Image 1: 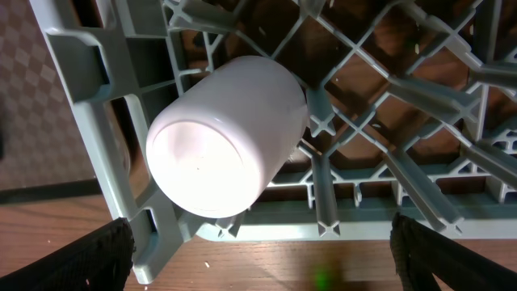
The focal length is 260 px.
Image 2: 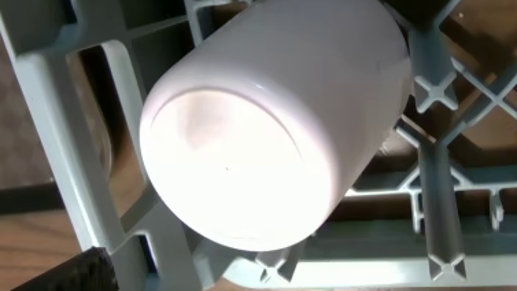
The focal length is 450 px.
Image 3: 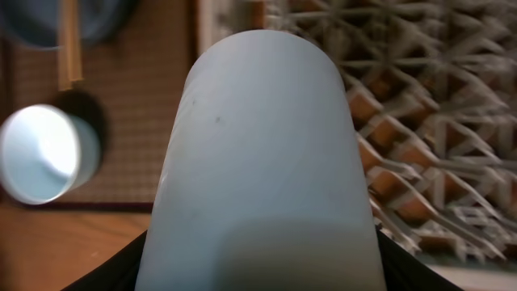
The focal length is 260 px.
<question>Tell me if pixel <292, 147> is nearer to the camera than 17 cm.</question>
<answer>yes</answer>
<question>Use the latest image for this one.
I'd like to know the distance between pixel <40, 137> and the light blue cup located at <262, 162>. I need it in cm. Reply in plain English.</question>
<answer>My estimate is 41.2 cm.</answer>
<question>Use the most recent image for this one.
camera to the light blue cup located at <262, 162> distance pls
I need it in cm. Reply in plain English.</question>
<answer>That's 6.9 cm.</answer>
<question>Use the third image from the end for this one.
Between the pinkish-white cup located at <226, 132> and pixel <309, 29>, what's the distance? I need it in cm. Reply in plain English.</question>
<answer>About 12.1 cm, straight-line.</answer>
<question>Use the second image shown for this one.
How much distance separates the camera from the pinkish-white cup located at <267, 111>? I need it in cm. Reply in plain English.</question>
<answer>10.2 cm.</answer>
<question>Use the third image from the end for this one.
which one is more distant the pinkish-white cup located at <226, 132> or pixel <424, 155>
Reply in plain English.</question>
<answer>Pixel <424, 155> is the farther one.</answer>
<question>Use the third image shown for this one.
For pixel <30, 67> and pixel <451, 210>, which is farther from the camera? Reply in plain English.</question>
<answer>Pixel <30, 67>, it's more distant.</answer>
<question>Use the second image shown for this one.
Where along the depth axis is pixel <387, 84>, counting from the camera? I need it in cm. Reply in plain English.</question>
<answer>About 13.5 cm from the camera.</answer>
